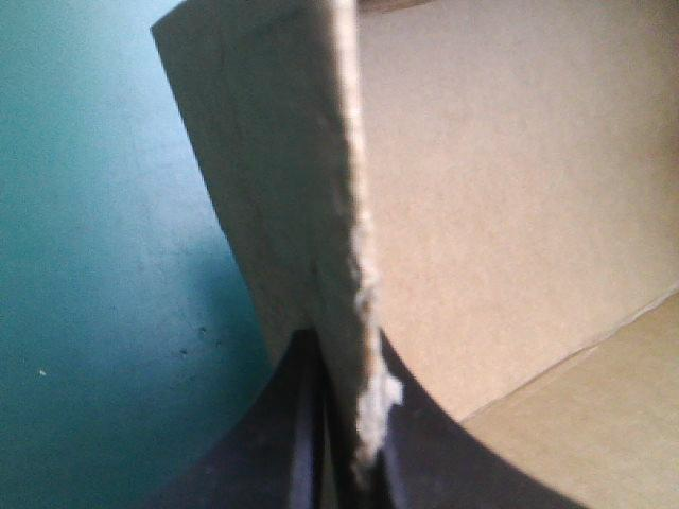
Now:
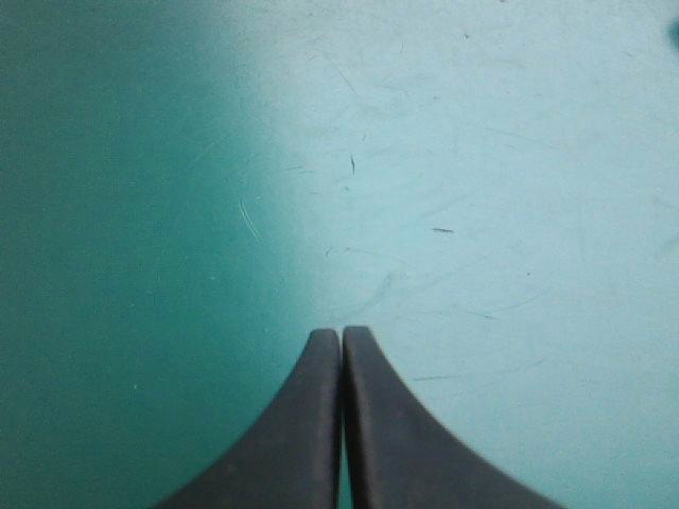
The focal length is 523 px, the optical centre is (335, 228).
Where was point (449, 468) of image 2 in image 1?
on the gripper
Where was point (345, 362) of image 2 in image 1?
on the gripper
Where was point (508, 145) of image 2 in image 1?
out of view
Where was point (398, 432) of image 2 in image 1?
on the gripper
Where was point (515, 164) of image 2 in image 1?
out of view
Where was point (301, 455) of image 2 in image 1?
on the gripper
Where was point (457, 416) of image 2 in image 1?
out of view
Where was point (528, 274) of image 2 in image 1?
out of view
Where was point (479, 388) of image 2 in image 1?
out of view
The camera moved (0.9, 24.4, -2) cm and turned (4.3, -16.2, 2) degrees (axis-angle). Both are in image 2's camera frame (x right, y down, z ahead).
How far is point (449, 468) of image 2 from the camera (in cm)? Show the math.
Match in image 1: it moves with the camera, so can't triangulate
Estimated depth ~ 6.6 cm
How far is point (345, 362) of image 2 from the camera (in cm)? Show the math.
Match in image 1: it moves with the camera, so can't triangulate
Estimated depth ~ 9.9 cm
